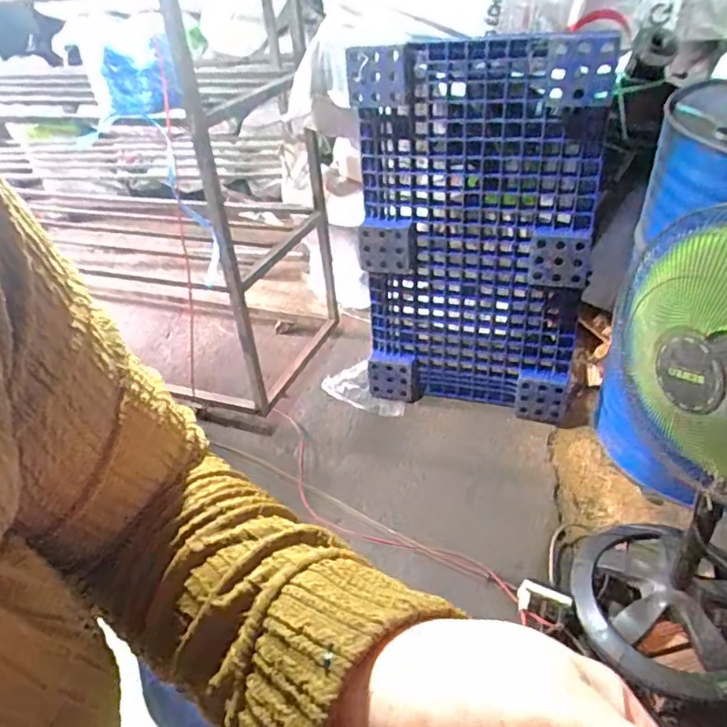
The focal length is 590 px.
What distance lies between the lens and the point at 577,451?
1736mm

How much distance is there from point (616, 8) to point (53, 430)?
5.419 feet

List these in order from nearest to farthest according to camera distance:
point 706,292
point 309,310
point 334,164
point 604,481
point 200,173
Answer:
1. point 706,292
2. point 200,173
3. point 604,481
4. point 334,164
5. point 309,310

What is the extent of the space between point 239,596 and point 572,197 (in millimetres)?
1545

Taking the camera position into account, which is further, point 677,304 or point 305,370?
point 305,370

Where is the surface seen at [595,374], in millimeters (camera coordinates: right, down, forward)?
(795, 39, 2019)

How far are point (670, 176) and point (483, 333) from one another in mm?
658

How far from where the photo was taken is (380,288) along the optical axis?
1.782m

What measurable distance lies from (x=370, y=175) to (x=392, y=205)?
0.101 m

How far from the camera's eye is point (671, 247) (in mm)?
962

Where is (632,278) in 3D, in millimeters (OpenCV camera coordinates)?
(487, -154, 1068)

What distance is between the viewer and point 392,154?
5.122 ft

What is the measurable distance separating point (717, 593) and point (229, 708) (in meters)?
1.437

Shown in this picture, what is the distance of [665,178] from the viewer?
1.356m

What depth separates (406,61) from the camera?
141.5cm

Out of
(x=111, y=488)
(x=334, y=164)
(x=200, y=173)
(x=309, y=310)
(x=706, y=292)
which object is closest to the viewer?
(x=111, y=488)

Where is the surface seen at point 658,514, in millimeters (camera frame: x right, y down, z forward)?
(760, 388, 1520)

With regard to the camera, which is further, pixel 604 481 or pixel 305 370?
pixel 305 370

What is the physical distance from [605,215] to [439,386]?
2.558 ft

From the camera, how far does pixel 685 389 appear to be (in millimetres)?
861

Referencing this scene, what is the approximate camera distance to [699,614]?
1.308 m

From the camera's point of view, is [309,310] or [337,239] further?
[309,310]

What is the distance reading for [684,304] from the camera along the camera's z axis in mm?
967
